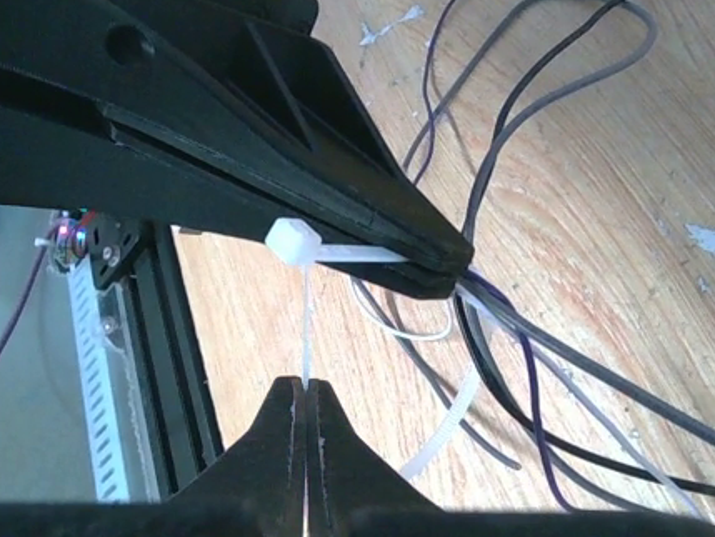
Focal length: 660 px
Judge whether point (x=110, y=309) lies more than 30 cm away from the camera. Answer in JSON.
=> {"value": true}
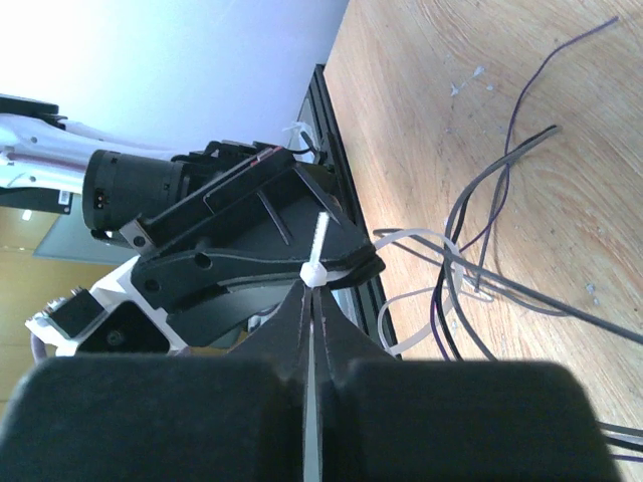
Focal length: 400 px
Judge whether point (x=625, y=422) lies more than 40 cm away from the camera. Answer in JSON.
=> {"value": false}
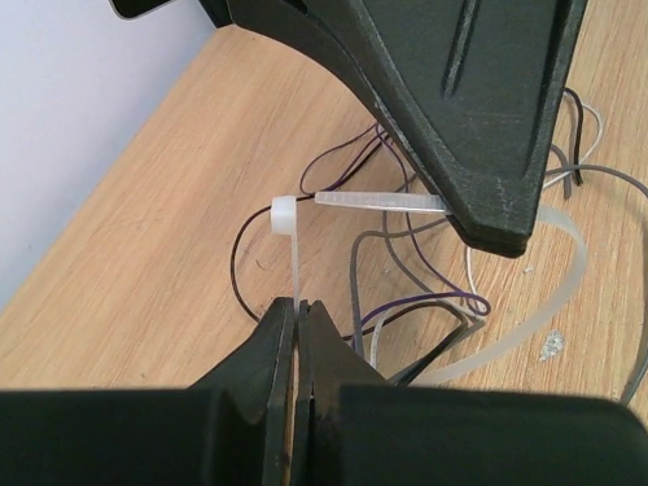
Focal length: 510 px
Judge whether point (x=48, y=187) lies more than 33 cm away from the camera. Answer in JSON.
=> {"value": true}
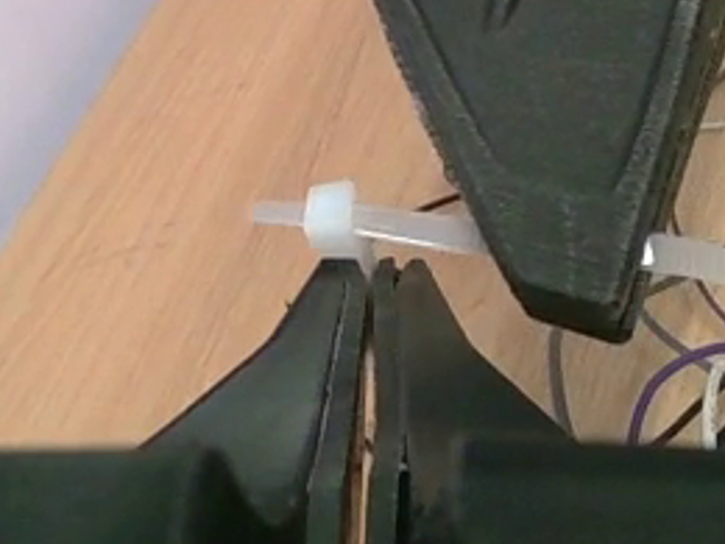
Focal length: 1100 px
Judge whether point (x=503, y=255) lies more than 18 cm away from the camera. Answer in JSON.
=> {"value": false}
